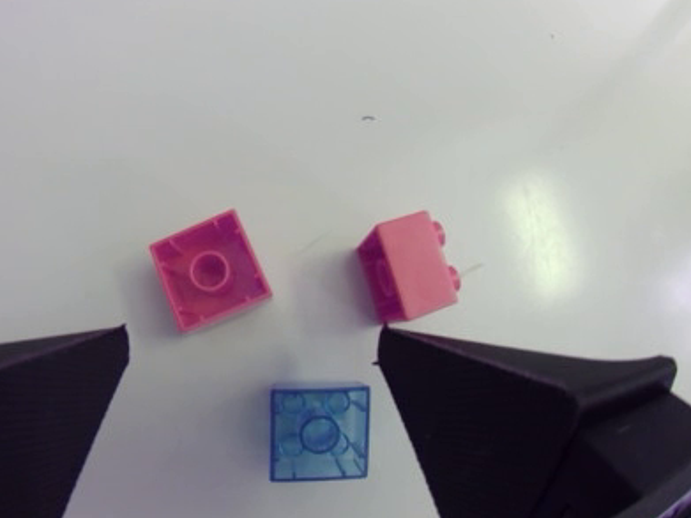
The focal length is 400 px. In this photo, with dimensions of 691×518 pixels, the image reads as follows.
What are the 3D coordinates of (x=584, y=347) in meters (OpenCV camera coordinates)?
(0.116, 0.042, 0.164)

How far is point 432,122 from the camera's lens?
17.2cm

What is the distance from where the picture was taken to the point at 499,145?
17.6cm

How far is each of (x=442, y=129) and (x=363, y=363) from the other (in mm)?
105

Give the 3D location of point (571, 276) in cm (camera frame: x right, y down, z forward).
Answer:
(10.9, 1.0, 17.0)

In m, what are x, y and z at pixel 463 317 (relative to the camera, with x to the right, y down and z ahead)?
(0.048, 0.023, 0.157)

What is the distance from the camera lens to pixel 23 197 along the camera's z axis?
13.4 cm

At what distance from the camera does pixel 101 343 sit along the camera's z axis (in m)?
0.08

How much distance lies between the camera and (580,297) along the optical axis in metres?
0.17

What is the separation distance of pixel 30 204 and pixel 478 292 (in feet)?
0.64

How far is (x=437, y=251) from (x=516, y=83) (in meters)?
0.12

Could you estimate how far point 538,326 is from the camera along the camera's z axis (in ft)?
0.53

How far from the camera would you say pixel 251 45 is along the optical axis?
16.6cm

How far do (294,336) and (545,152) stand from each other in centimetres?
14.9

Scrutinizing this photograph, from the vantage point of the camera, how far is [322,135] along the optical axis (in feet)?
0.53

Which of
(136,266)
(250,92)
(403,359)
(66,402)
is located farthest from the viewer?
(250,92)

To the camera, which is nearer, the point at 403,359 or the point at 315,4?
the point at 403,359

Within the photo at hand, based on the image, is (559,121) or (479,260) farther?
(559,121)

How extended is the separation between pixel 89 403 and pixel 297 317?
3.22 inches

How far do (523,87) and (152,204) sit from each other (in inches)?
7.59

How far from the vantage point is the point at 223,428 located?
0.13m

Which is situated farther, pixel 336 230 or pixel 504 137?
pixel 504 137

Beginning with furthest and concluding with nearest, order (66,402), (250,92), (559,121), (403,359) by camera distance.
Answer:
(559,121)
(250,92)
(403,359)
(66,402)
